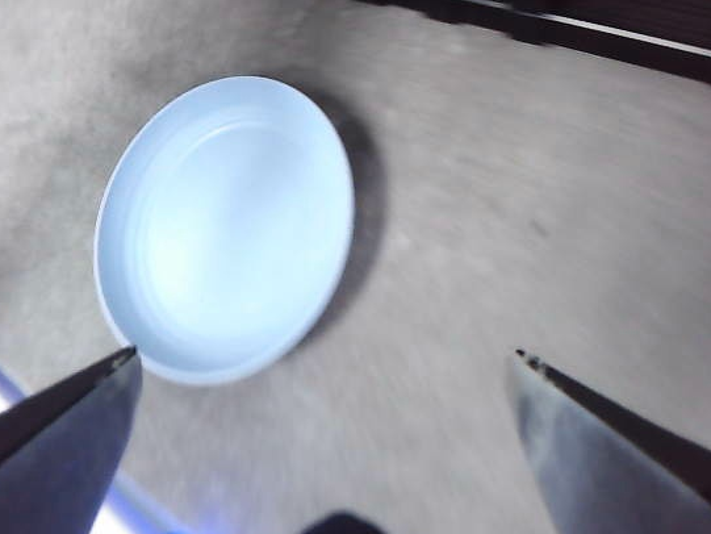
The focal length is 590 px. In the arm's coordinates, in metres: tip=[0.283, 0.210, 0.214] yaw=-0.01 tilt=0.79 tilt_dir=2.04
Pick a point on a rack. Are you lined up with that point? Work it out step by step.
Rack: at (640, 33)
Spot straight below the gripper: (492, 406)
Offset right in the picture ~ 0.090 m
Offset up in the picture ~ 0.177 m
Picture right, in the arm's axes = (cos(yaw), sin(yaw)) = (cos(-0.01), sin(-0.01)) = (1.000, -0.010)
Picture up, in the arm's axes = (-sin(yaw), cos(yaw)) = (0.010, 1.000)
Move = offset right * picture right + offset up * picture up = 0.090 * (1.000, -0.010) + 0.177 * (0.010, 1.000) = (0.092, 0.176) m
New position = tip + move = (0.283, 0.210) + (0.092, 0.176) = (0.375, 0.386) m
Distance to move = sqrt(0.092**2 + 0.176**2) = 0.199 m
Lined up (within 0.02 m)? 0.199 >= 0.02, so no
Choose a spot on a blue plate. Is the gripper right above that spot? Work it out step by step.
Blue plate: at (226, 224)
Spot straight below the gripper: (492, 406)
Offset right in the picture ~ -0.166 m
Offset up in the picture ~ 0.120 m
Picture right, in the arm's axes = (cos(yaw), sin(yaw)) = (cos(-0.01), sin(-0.01)) = (1.000, -0.010)
Picture up, in the arm's axes = (-sin(yaw), cos(yaw)) = (0.010, 1.000)
Move = offset right * picture right + offset up * picture up = -0.166 * (1.000, -0.010) + 0.120 * (0.010, 1.000) = (-0.165, 0.122) m
New position = tip + move = (0.283, 0.210) + (-0.165, 0.122) = (0.118, 0.332) m
Distance to move = sqrt((-0.165)**2 + 0.122**2) = 0.205 m
Lined up (within 0.02 m)? 0.205 >= 0.02, so no
